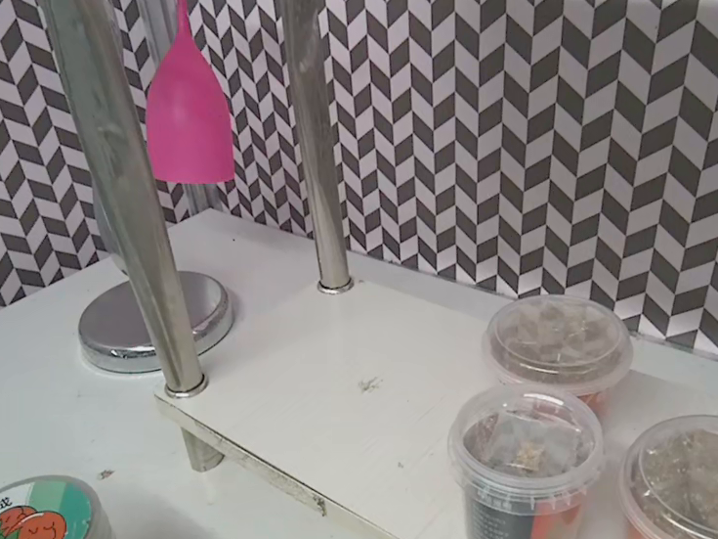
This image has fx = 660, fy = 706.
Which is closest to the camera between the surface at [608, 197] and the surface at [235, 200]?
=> the surface at [608, 197]
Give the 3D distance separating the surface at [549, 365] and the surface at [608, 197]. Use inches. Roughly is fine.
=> 10 inches
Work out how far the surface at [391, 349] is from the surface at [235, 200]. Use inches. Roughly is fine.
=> 19 inches
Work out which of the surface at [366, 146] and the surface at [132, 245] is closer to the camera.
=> the surface at [132, 245]
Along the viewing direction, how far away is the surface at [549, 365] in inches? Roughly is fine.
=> 13 inches
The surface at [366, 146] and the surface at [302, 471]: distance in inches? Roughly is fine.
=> 16 inches
